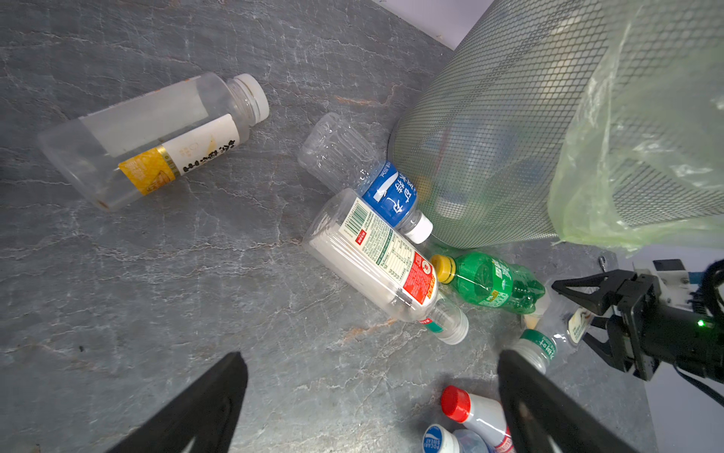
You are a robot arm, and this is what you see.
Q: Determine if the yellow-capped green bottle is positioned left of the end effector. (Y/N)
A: N
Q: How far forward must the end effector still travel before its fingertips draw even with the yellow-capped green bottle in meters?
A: Around 0.173 metres
